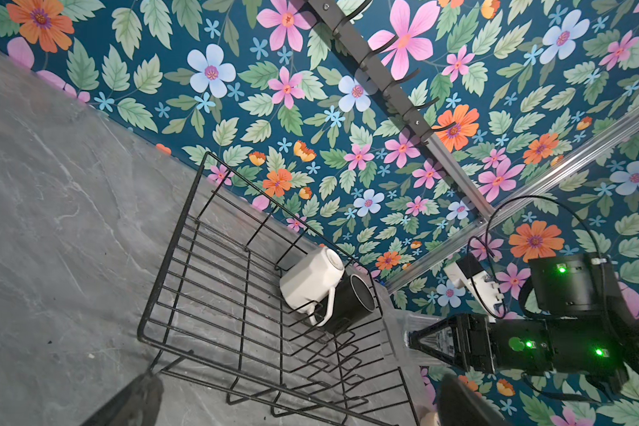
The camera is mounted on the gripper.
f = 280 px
Which way, and how far, should the hand shift sideways to be centered on the white mug at <310, 281>? Tell me briefly.
Should be 2.7 cm right.
Distance from the jaw tips to the white mug at <310, 281> along the approach axis? Tell me briefly.
That'd be 36.0 cm.
